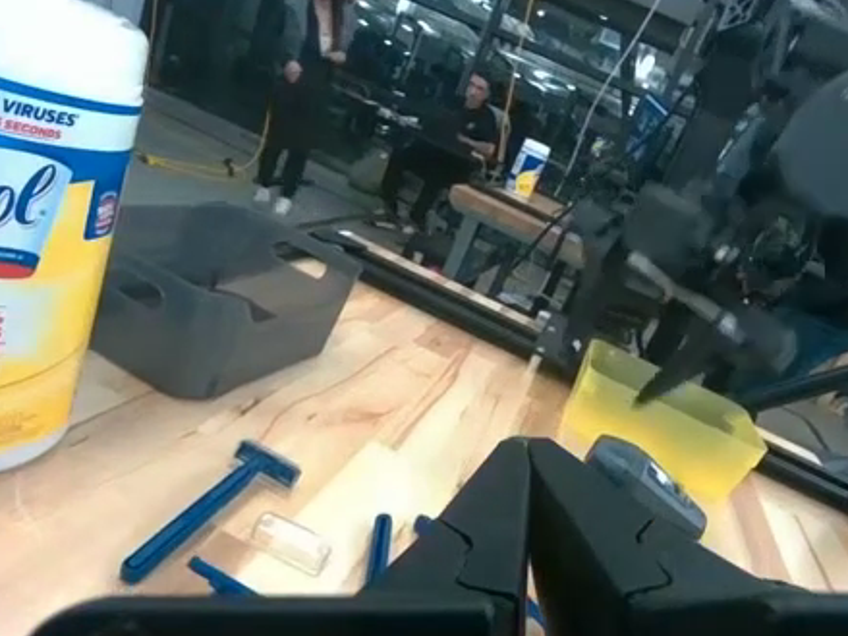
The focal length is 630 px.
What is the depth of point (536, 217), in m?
1.851
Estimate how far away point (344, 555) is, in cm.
33.1
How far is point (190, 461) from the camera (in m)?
0.349
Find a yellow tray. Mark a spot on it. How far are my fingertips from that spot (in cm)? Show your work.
Where the fingertips would meet: at (532, 458), depth ≈ 11.0 cm
Yellow tray: at (694, 430), depth ≈ 58.7 cm
Ahead = object depth - fingertip depth = 58.7 - 11.0 = 47.7 cm
Right of the fingertips ≈ 19.7 cm
Down from the fingertips ≈ 5.7 cm
Total distance = √(ahead² + right² + down²) = √(47.7² + 19.7² + 5.7²) = 51.9 cm
